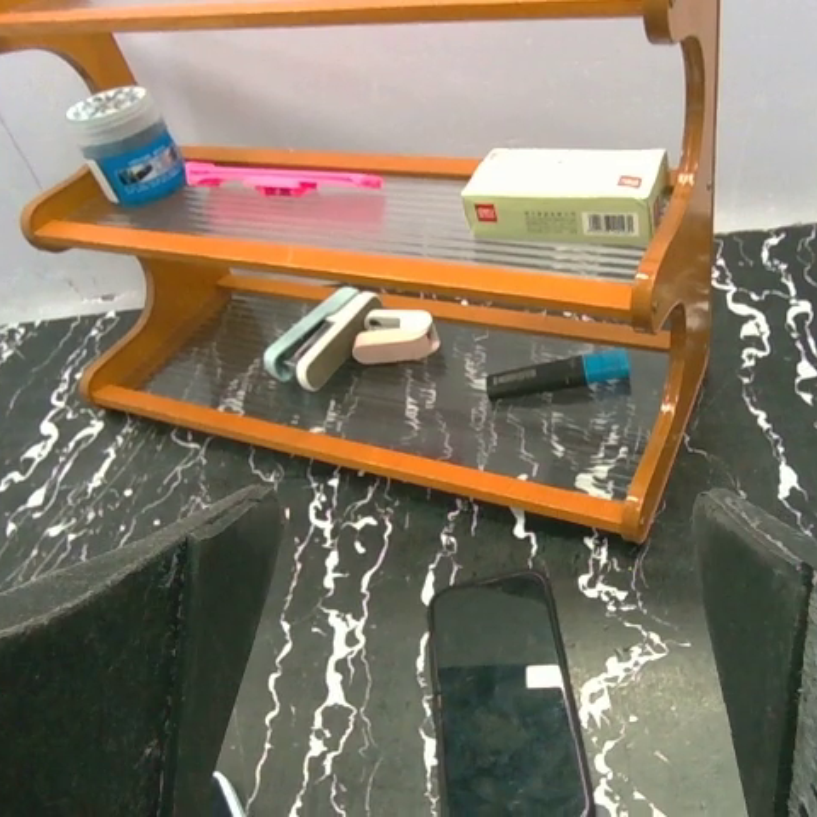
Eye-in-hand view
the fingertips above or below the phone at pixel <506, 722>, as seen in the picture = above
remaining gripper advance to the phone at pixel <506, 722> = 4.3 centimeters
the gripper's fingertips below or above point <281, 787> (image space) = above
